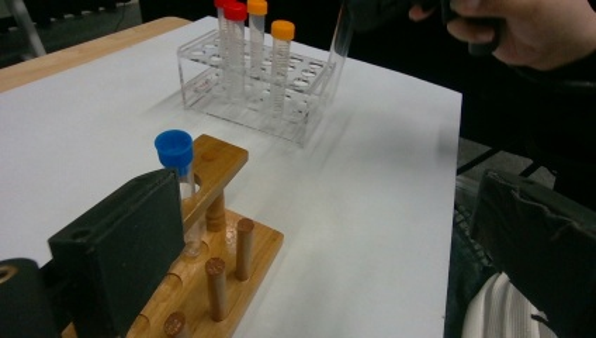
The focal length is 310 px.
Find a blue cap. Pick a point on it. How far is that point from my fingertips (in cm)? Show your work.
Where the fingertips would meet: pixel (323, 189), depth ≈ 11.4 cm
Blue cap: pixel (175, 140), depth ≈ 14.1 cm
Ahead = object depth - fingertip depth = 14.1 - 11.4 = 2.7 cm
Right of the fingertips ≈ -6.6 cm
Down from the fingertips ≈ -2.1 cm
Straight-line distance = sqrt(ahead^2 + right^2 + down^2) = sqrt(2.7^2 + (-6.6)^2 + (-2.1)^2) = 7.4 cm
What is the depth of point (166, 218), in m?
0.077
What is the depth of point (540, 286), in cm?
6.9
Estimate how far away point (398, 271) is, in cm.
24.4
